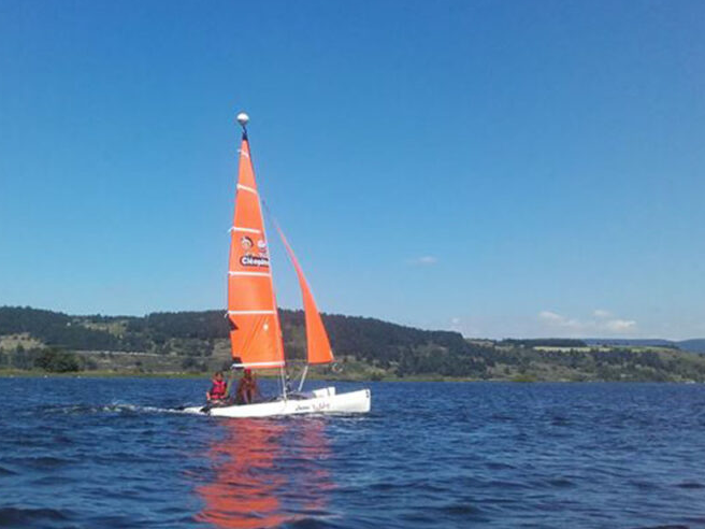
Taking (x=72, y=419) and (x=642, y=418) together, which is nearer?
(x=72, y=419)

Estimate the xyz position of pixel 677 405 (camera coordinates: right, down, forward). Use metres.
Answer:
(29.70, 13.06, 76.00)

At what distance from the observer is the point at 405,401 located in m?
68.9

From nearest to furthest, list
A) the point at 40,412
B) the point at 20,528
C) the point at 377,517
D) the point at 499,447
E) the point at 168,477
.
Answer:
the point at 20,528 < the point at 377,517 < the point at 168,477 < the point at 499,447 < the point at 40,412

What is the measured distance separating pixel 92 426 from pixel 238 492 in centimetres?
1880

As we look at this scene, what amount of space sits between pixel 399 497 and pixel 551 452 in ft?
40.4

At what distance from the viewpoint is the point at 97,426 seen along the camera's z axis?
106ft

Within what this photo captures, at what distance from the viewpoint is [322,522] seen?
41.4 feet

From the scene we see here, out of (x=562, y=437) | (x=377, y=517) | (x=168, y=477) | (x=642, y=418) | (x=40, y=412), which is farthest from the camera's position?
(x=642, y=418)

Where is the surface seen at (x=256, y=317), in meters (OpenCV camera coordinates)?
(-4.37, 2.44, 36.22)

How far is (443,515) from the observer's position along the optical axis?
13.6m

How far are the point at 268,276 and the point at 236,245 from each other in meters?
2.08

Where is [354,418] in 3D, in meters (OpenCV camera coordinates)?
(0.05, 7.44, 38.62)

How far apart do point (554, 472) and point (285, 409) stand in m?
16.2

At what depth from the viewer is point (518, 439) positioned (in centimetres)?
3154

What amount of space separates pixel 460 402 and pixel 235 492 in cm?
5794

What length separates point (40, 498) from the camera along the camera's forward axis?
13972 mm

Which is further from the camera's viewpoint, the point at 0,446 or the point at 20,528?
the point at 0,446

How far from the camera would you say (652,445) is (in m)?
30.5

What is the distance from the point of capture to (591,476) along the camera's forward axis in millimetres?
19919

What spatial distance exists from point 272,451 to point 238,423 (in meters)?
10.5

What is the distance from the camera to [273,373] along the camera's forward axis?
1535 inches

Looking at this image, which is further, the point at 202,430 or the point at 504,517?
the point at 202,430
